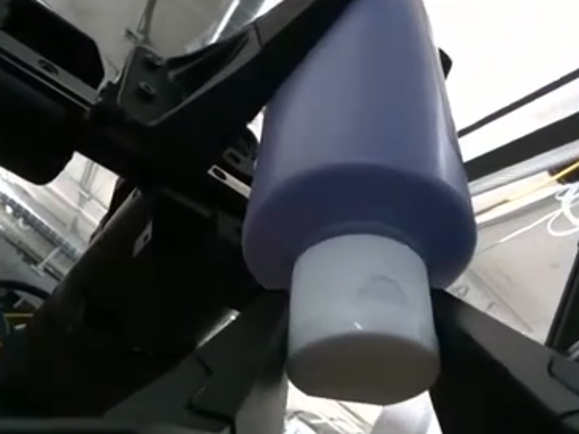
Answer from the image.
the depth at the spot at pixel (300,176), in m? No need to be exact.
0.10 metres.

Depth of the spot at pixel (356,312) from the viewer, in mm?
85 millimetres.

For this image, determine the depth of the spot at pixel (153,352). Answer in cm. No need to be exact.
20 centimetres.

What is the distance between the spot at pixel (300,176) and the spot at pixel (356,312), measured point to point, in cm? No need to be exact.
3 centimetres.

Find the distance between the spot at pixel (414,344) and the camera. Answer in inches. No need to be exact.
3 inches.

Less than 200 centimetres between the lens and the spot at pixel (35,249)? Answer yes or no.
No.

